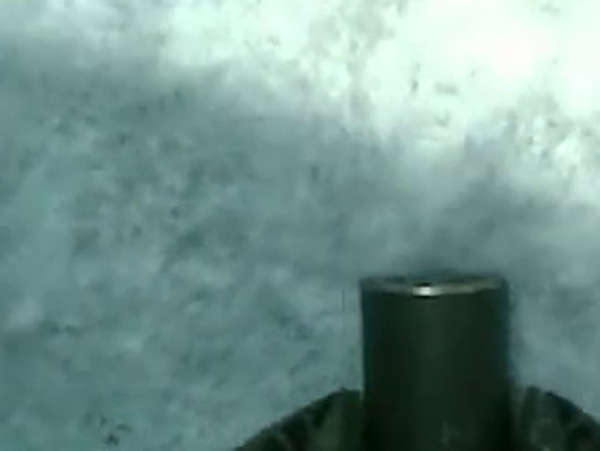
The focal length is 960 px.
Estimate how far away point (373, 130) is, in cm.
12.1
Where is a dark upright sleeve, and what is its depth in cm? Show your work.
Pixel: (435, 339)
Edge pixels: (369, 422), (512, 418)
Size in the image = √((512 - 369)² + (422 - 418)²) = 143 px
Actual size ≈ 1.7 cm
Distance = focal length × actual size / size in the image = 960 × 1.7 / 143 = 11.4 cm
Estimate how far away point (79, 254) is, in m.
0.13
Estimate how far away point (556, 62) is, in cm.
11.8
